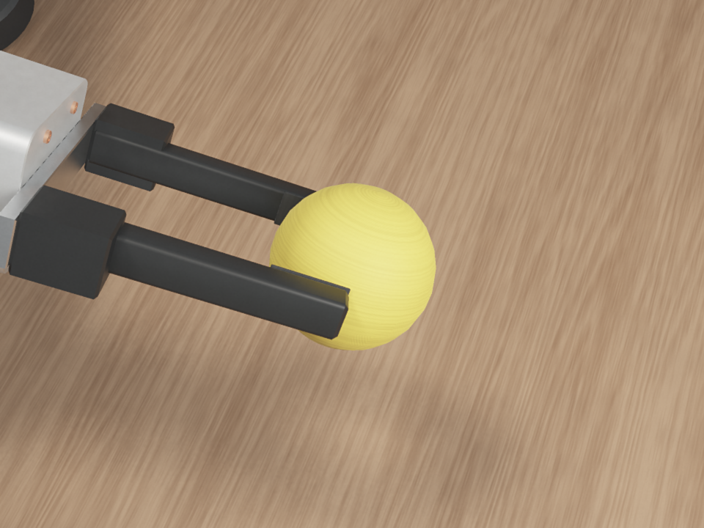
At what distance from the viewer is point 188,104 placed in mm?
766

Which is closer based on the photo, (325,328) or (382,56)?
(325,328)

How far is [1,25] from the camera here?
77.6 centimetres

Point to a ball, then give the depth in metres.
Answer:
(361, 259), 0.330 metres

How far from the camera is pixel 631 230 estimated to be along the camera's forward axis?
0.699 meters

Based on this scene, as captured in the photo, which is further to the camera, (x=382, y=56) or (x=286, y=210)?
(x=382, y=56)

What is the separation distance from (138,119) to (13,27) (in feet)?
1.555

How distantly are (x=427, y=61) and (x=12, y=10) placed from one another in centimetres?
36.1

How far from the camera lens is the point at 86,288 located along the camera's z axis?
0.301 m

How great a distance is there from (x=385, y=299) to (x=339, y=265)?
2.2 centimetres

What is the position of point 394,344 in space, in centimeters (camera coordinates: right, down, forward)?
(3.1, 5.8, 65.4)

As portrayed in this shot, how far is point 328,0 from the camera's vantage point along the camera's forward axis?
0.823 meters

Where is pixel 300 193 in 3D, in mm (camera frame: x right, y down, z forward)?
(-22, -30, 389)

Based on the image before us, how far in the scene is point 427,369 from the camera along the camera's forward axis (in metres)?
0.644

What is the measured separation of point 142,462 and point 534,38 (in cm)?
48.6

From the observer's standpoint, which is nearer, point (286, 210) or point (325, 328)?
point (325, 328)

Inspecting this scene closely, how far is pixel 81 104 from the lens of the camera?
366 millimetres

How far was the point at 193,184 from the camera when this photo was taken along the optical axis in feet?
1.261
